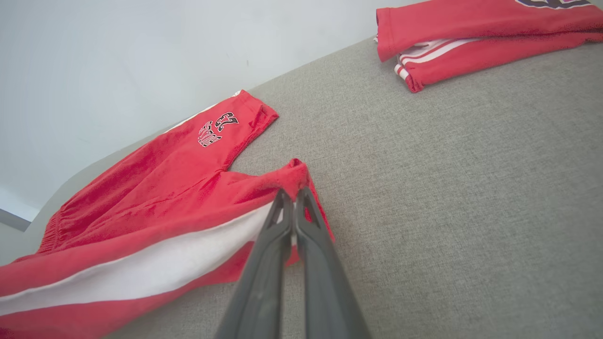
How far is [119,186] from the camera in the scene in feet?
1.013

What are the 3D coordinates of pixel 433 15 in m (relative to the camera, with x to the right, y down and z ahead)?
(0.150, -0.197, 0.258)

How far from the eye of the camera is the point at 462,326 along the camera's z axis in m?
0.121

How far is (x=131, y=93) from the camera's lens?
1.910 ft

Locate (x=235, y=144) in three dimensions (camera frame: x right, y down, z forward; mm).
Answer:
(-80, -51, 278)

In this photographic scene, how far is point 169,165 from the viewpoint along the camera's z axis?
0.970ft

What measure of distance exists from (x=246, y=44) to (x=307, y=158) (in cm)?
43.6

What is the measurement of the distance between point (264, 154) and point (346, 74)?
0.523 ft

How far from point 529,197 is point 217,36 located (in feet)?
1.963

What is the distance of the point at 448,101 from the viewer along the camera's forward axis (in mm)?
208

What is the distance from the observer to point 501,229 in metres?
0.138

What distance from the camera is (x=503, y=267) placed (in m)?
0.127

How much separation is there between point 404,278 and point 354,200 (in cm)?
6.5

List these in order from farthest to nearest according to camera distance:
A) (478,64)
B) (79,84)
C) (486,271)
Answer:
(79,84)
(478,64)
(486,271)

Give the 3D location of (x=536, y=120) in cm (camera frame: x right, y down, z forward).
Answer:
(17.9, -5.1, 16.9)

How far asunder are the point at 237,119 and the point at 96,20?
1.521ft

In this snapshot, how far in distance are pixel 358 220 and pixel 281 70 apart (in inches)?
20.01

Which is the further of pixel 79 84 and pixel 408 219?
pixel 79 84

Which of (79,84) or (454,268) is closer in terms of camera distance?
(454,268)

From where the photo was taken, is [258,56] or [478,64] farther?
[258,56]

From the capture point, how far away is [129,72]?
0.546 m

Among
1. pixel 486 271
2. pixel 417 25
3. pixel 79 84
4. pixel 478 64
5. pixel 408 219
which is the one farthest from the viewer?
pixel 79 84

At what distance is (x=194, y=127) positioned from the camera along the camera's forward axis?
332mm
